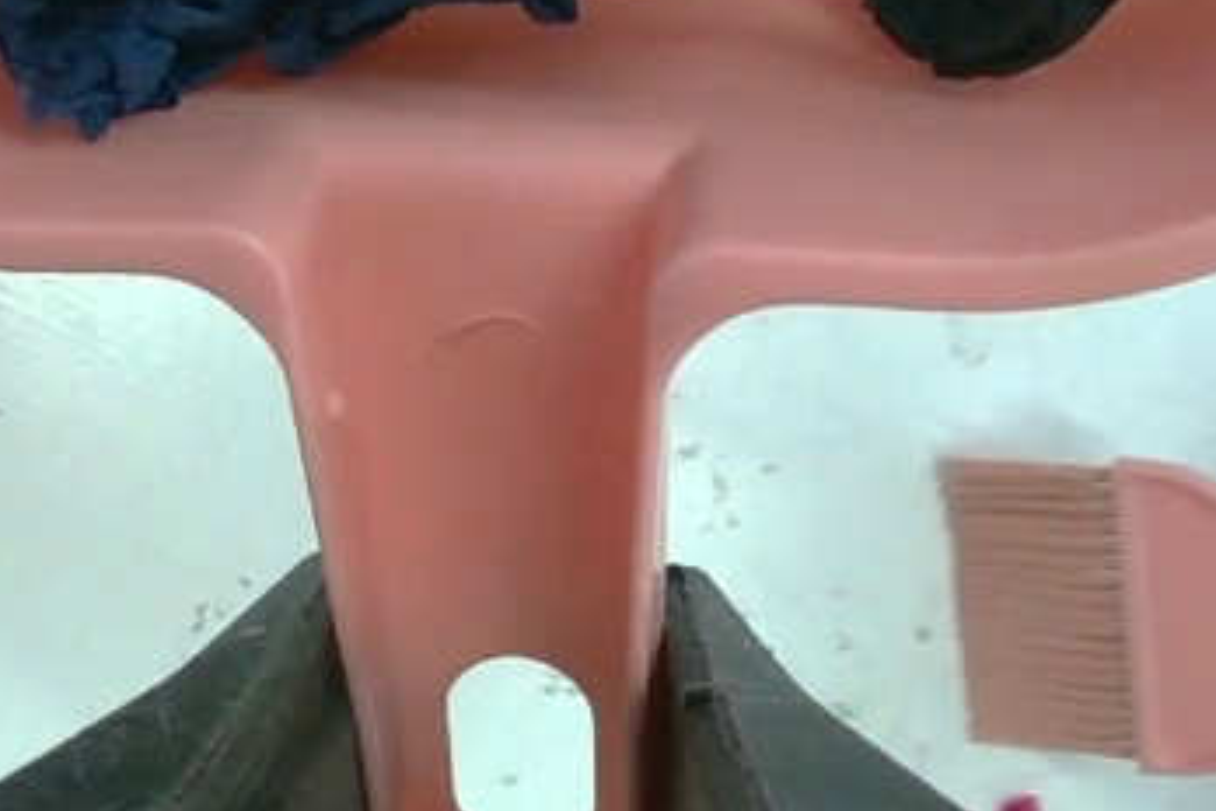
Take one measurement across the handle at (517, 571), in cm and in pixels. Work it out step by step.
Actual span ~ 2.4 cm
Opposite edges: (327, 564), (659, 577)
Apparent span = sqrt((659 - 327)**2 + (577 - 564)**2) = 332 px
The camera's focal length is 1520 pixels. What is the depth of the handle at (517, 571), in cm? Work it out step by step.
Depth = focal length * actual span / apparent span = 1520 * 2.4 / 332 = 11.0 cm
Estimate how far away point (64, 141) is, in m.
0.10
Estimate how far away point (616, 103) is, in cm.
10.4
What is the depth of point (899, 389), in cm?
55.3
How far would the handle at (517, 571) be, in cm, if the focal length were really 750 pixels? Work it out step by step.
Depth = focal length * actual span / apparent span = 750 * 2.4 / 332 = 5.4 cm
